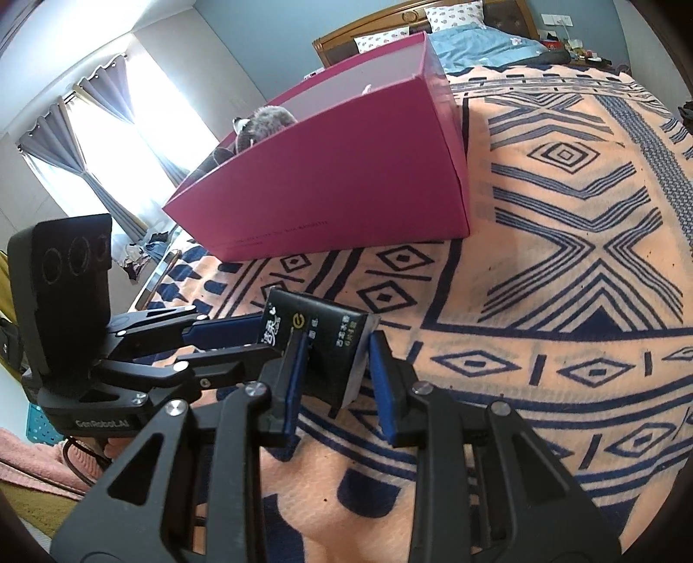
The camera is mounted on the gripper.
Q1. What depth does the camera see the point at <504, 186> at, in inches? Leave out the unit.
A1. 6.4

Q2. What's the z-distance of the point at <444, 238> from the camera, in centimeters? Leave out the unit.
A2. 16.5

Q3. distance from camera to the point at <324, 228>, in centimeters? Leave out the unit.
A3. 19.6

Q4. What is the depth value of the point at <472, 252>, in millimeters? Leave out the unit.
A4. 149

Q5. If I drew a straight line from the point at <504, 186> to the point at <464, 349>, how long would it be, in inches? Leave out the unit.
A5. 5.0

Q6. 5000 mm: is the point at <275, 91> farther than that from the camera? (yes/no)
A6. No

